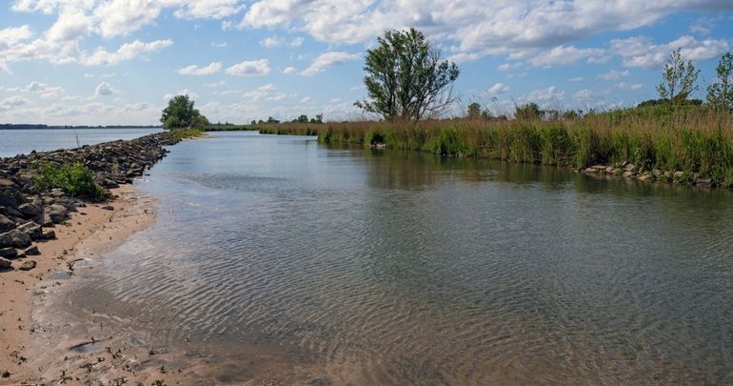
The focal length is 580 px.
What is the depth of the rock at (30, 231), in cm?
856.2
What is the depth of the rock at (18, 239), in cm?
791.4
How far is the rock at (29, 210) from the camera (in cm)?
968.8
